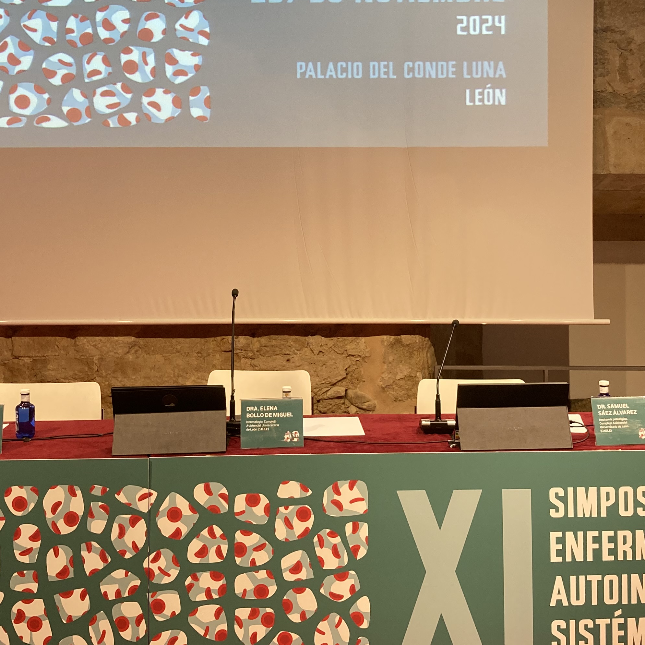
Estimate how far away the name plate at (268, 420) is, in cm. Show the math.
Opposite edges: (240, 423), (303, 423)
Actual span across the line of sight ≈ 16.7 cm
Span in pixels = 303 − 240 = 63 px
Focal length ≈ 850 px
Depth = focal length × actual span / span in pixels = 850 × 16.7 / 63 = 225.3 cm
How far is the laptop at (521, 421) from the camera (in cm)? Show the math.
Opposite edges: (456, 418), (567, 414)
Actual span across the line of sight ≈ 29.5 cm
Span in pixels = √((567 − 456)² + (418 − 414)²) = 111 px
Depth = focal length × actual span / span in pixels = 850 × 29.5 / 111 = 225.9 cm
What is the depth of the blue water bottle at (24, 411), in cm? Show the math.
Opposite edges: (25, 388), (26, 440)
Actual span across the line of sight ≈ 14.6 cm
Span in pixels = √((26 − 25)² + (440 − 388)²) = 52 px
Depth = focal length × actual span / span in pixels = 850 × 14.6 / 52 = 238.7 cm
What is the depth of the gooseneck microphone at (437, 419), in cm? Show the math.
Opposite edges: (452, 320), (448, 434)
Actual span across the line of sight ≈ 33.1 cm
Span in pixels = √((452 − 448)² + (434 − 320)²) = 114 px
Depth = focal length × actual span / span in pixels = 850 × 33.1 / 114 = 246.8 cm
